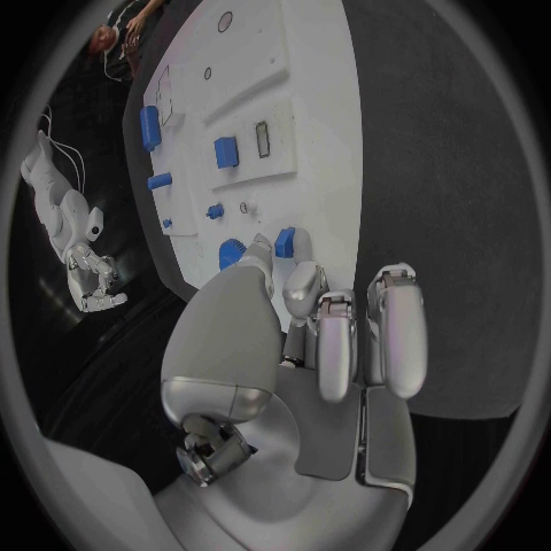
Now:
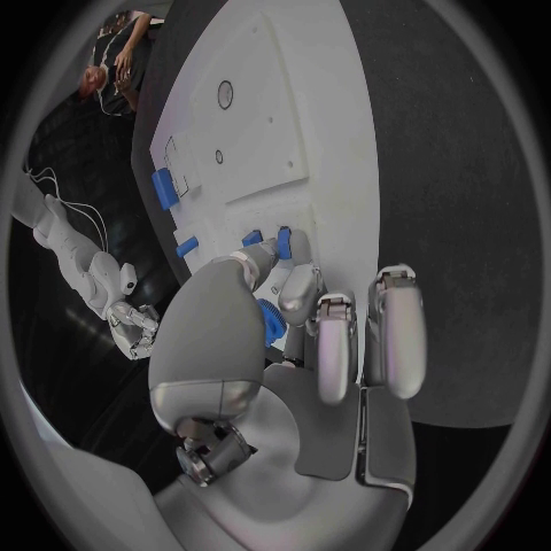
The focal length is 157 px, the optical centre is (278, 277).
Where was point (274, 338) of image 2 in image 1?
hidden
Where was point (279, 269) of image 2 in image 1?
[251, 187]
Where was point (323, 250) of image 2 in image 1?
[302, 149]
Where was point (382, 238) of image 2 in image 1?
[369, 126]
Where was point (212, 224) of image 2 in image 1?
[189, 155]
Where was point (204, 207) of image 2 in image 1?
[184, 137]
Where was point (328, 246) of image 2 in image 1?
[308, 142]
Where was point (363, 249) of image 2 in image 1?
[347, 140]
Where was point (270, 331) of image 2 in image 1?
hidden
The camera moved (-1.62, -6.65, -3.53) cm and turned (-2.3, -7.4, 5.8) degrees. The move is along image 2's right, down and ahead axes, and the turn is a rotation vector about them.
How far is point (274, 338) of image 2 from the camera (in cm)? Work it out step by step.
Match in image 1: hidden, so can't triangulate
Depth by eye: about 23.2 cm
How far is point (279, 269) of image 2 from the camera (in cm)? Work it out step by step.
Match in image 1: (251, 187)
Lens distortion: too large to triangulate
Depth by eye: about 17.8 cm
